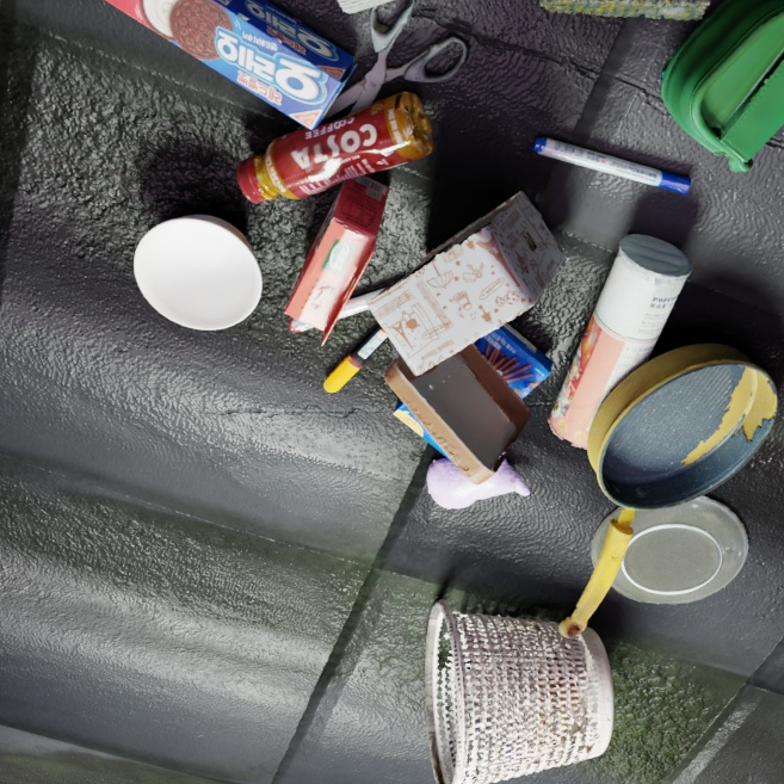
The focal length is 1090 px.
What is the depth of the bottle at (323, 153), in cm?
96.3
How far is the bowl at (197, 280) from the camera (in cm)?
103.5
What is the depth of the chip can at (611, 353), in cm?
106.3
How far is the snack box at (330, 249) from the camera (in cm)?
99.0
